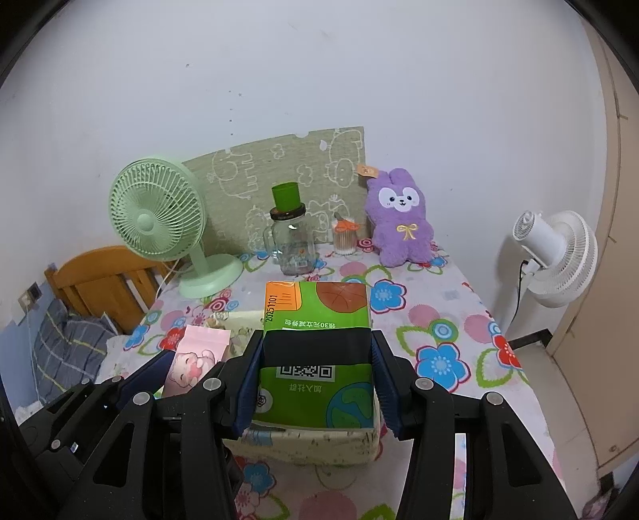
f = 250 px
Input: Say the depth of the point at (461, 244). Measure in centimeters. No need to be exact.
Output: 64cm.
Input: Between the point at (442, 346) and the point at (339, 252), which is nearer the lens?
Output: The point at (442, 346).
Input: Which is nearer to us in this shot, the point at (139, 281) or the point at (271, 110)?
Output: The point at (271, 110).
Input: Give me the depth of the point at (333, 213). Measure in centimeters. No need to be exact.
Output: 60cm.
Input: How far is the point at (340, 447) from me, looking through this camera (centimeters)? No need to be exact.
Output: 16cm.
